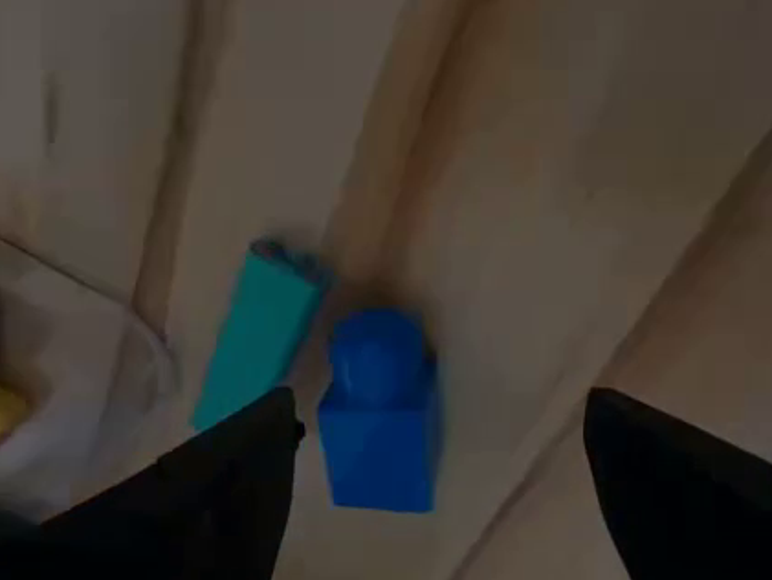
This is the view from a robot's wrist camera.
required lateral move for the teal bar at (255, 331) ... Left
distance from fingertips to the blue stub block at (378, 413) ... 64 millimetres
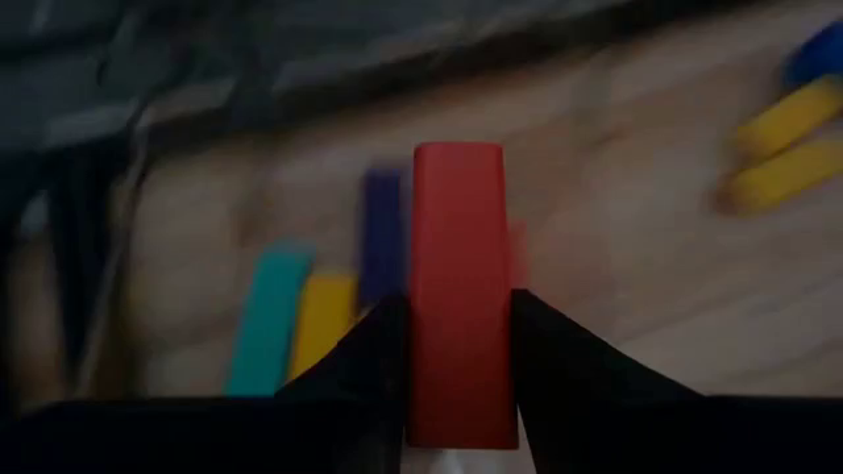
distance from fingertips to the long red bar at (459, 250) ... 18 millimetres
